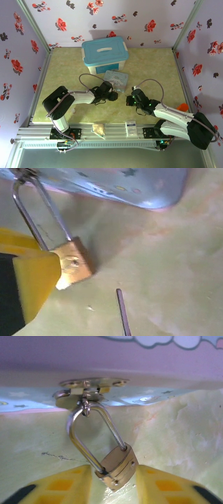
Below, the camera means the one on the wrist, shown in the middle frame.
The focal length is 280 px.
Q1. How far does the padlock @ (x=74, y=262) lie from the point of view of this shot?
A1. About 17.7 centimetres

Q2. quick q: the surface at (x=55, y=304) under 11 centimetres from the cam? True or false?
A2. False

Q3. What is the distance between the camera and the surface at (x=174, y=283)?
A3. About 15.4 centimetres

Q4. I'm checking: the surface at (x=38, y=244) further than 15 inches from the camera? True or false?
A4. False

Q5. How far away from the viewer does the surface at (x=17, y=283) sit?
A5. About 13.2 centimetres

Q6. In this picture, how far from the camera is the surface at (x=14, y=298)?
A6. About 13.3 centimetres

